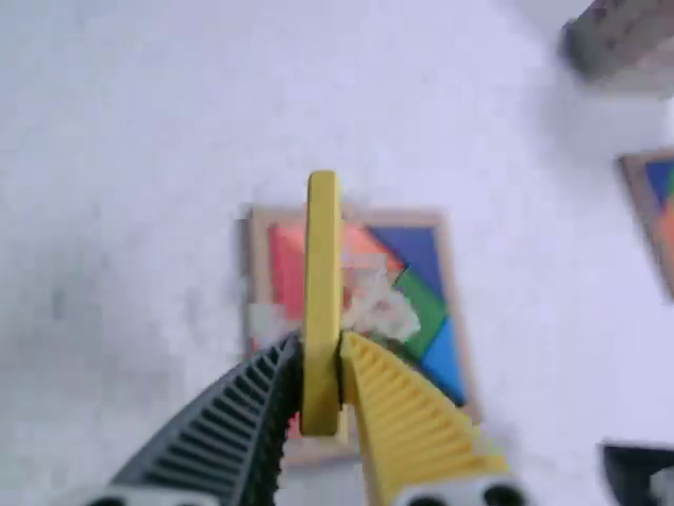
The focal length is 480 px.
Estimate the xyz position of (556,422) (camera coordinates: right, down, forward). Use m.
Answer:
(0.133, 0.101, 0.278)

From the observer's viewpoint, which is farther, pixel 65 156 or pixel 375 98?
pixel 375 98

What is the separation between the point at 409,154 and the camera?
283 millimetres

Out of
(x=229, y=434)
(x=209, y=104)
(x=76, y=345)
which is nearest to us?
(x=229, y=434)

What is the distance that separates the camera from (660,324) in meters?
0.33

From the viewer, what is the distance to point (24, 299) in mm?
188

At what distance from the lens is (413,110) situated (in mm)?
293

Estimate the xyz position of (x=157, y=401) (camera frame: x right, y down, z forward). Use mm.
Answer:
(-69, 63, 196)

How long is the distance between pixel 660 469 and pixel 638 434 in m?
0.07

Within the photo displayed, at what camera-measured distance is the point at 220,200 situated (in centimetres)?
23.3

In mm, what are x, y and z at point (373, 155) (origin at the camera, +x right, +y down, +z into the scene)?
(27, -52, 274)

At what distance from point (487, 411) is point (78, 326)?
20.5cm

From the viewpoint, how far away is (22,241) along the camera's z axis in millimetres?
193

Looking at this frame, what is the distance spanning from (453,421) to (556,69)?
341 millimetres

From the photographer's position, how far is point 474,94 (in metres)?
0.32

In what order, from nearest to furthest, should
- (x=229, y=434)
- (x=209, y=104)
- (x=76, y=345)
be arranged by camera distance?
(x=229, y=434), (x=76, y=345), (x=209, y=104)

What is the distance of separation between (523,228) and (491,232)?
25 mm

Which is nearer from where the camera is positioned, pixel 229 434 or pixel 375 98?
pixel 229 434

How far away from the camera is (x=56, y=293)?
19.3cm

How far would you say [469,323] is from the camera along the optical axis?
0.27 meters

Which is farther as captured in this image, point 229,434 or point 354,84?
point 354,84

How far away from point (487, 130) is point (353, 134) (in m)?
0.10

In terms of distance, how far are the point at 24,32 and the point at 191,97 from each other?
0.08 m
